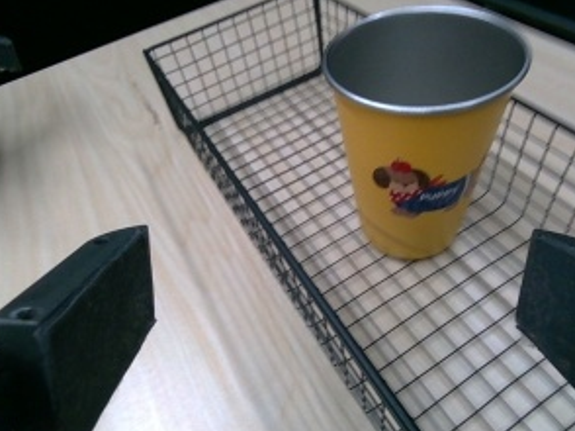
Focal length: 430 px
Question: Across, is the cup bigger than 14cm? Write 1 for yes and 0 for no.
Answer: 0

Question: From the image, estimate how long the cup really is. Measure in centimeters.
Answer: 11.0cm

Question: What's the range from the camera to the cup (centimeters)?
Answer: 16.1cm

